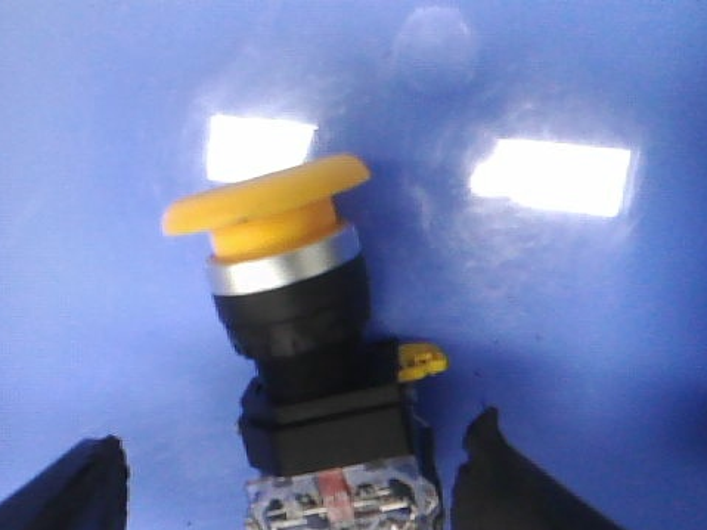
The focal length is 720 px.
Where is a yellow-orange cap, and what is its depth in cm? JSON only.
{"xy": [276, 213], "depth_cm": 12.4}
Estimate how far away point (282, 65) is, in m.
0.151
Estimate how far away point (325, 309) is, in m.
0.130
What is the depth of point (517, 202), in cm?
14.9
